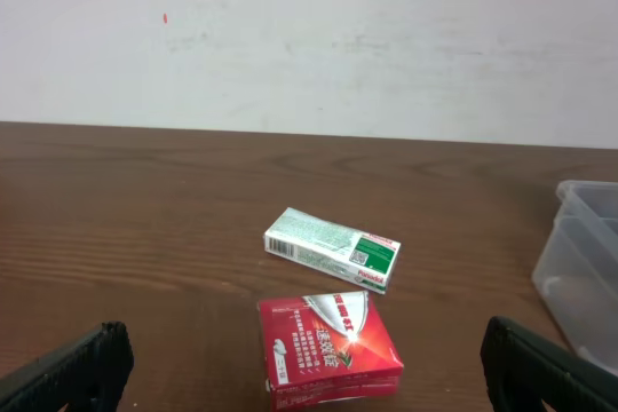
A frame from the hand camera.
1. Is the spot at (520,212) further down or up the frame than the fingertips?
up
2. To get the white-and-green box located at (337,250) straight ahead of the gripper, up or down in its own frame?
down
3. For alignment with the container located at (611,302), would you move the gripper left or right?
right
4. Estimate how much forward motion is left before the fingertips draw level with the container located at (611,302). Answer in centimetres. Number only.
12.4
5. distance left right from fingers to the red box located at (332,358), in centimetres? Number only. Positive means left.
-2.2
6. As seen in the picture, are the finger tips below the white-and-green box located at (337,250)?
yes
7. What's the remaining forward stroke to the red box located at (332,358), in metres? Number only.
0.096
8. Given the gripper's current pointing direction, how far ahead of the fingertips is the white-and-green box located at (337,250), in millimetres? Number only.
209
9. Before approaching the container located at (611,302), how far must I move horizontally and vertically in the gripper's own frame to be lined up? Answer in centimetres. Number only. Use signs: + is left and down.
(-21.2, 9.5)
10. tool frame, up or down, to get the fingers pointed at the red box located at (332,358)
down
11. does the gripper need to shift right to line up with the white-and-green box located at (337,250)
yes
